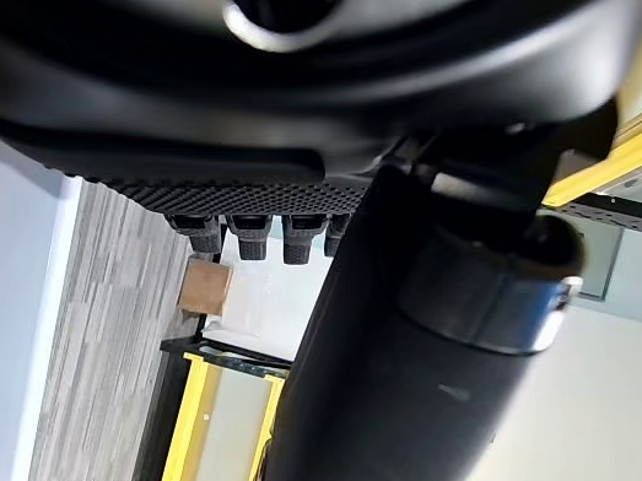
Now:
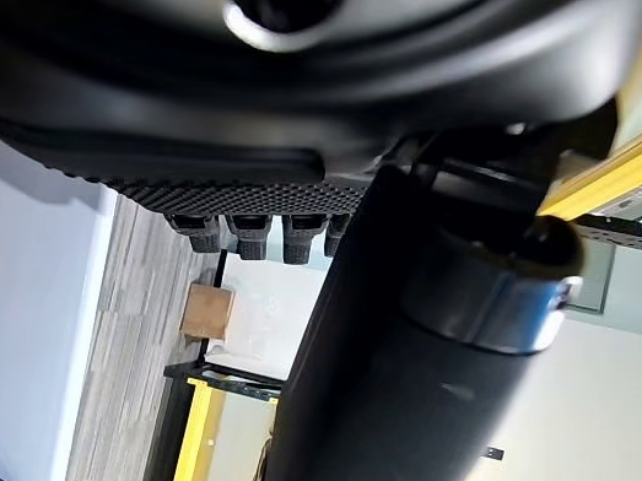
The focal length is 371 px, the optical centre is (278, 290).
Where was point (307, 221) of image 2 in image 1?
on the gripper
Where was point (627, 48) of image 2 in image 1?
on the gripper
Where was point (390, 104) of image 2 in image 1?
on the gripper
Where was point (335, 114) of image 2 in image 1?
on the gripper
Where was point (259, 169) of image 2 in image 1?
on the gripper
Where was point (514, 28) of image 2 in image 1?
on the gripper
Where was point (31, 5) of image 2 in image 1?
on the gripper
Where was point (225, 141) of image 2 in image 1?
on the gripper
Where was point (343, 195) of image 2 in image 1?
on the gripper
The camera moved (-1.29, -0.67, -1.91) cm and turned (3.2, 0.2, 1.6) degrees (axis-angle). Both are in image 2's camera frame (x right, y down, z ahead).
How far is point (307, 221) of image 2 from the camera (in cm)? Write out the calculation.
In image 1: it moves with the camera, so can't triangulate
Estimated depth ≈ 13.7 cm
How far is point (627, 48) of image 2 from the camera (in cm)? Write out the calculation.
In image 1: it moves with the camera, so can't triangulate
Estimated depth ≈ 4.2 cm
